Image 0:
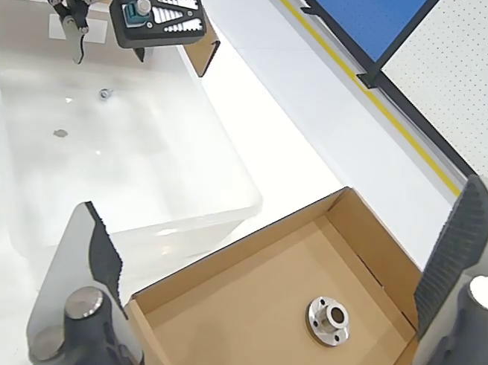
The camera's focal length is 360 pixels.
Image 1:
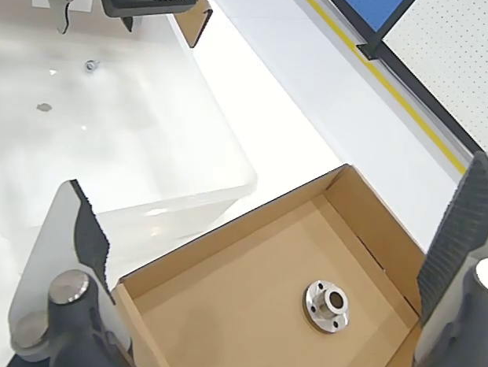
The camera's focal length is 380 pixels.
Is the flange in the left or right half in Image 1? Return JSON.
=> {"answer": "right"}
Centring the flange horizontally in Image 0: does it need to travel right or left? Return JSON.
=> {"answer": "left"}
